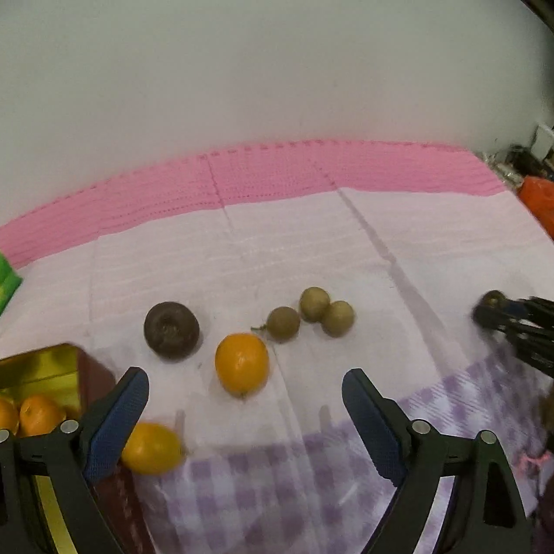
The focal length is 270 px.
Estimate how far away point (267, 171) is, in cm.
33.6
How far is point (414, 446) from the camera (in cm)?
6.0
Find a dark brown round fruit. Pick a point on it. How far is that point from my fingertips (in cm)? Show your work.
Where the fingertips would meet: at (244, 366), depth ~ 13.1 cm
Dark brown round fruit: at (172, 330), depth ~ 18.3 cm
Ahead = object depth - fingertip depth = 18.3 - 13.1 = 5.2 cm
Right of the fingertips ~ -5.1 cm
Down from the fingertips ~ -1.1 cm
Total distance = sqrt(ahead**2 + right**2 + down**2) = sqrt(5.2**2 + (-5.1)**2 + (-1.1)**2) = 7.4 cm
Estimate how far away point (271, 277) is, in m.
0.23
